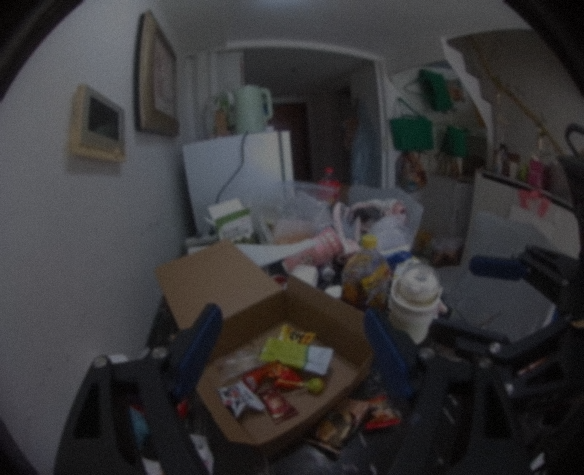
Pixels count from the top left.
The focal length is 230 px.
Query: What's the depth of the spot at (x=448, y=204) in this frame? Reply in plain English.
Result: The distance from the camera to the spot at (x=448, y=204) is 1775 mm.
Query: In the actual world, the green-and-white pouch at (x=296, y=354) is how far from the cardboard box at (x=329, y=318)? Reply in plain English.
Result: A string stretched from the green-and-white pouch at (x=296, y=354) to the cardboard box at (x=329, y=318) would measure 89 mm.
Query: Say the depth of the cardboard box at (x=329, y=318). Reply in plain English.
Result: Relative to the camera, the cardboard box at (x=329, y=318) sits at a depth of 390 mm.
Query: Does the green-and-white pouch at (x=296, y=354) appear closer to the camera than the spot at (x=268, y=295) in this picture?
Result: Yes
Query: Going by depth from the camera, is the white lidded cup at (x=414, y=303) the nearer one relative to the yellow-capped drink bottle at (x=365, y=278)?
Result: Yes
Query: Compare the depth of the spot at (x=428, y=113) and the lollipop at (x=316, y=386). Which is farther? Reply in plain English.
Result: Of the two, the spot at (x=428, y=113) and the lollipop at (x=316, y=386), the farther is the spot at (x=428, y=113).
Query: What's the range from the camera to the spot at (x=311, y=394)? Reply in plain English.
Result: As far as I can tell, the spot at (x=311, y=394) is 324 mm from the camera.
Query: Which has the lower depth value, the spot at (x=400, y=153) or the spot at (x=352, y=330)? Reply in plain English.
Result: Between the spot at (x=352, y=330) and the spot at (x=400, y=153), the nearer to the camera turns out to be the spot at (x=352, y=330).
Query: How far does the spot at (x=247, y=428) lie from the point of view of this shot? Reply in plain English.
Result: The range from the camera to the spot at (x=247, y=428) is 265 mm.
